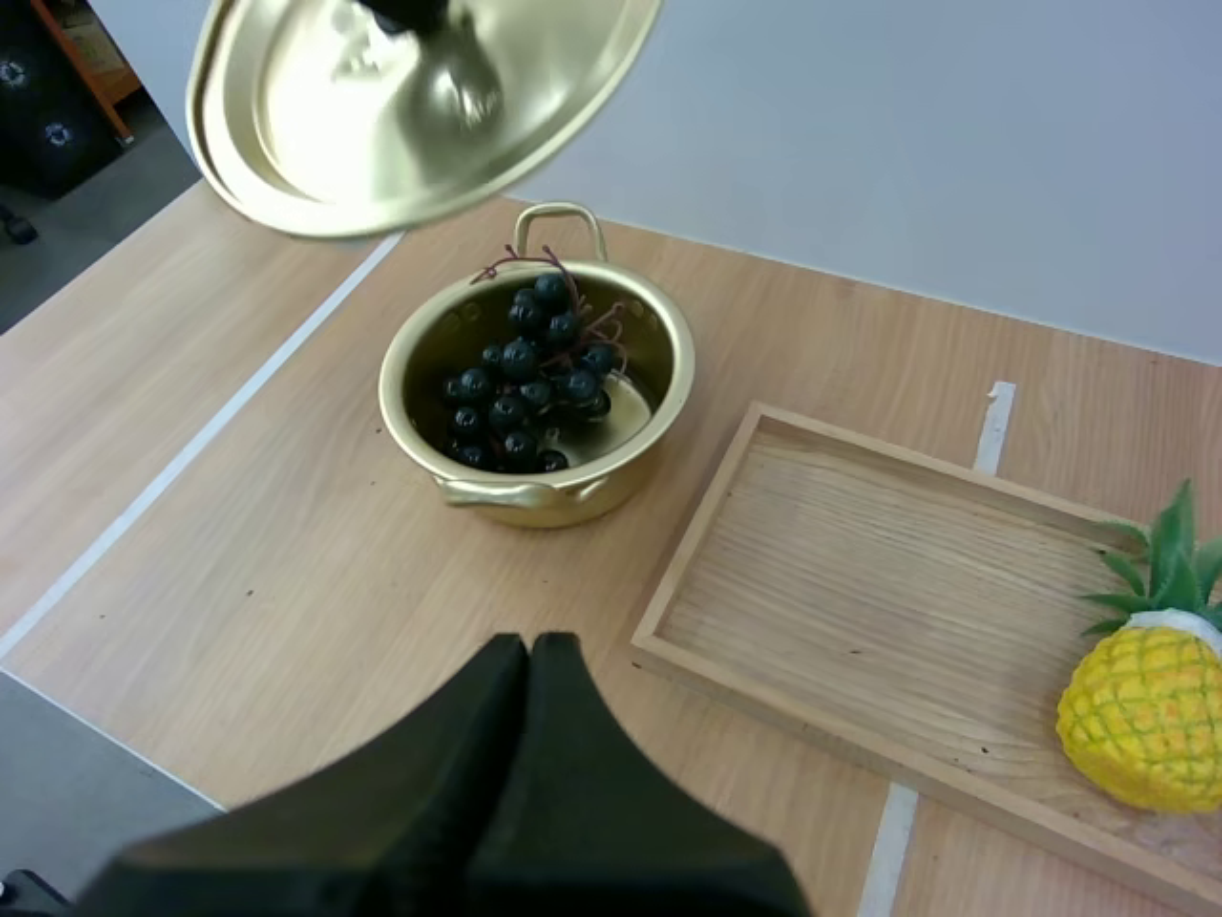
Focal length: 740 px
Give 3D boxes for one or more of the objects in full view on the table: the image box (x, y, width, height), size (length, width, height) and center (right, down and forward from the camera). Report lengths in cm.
- gold pot: [380, 203, 315, 324], [16.4, 15.7, 9.1], [-3.7, -3.4, 40.6] cm

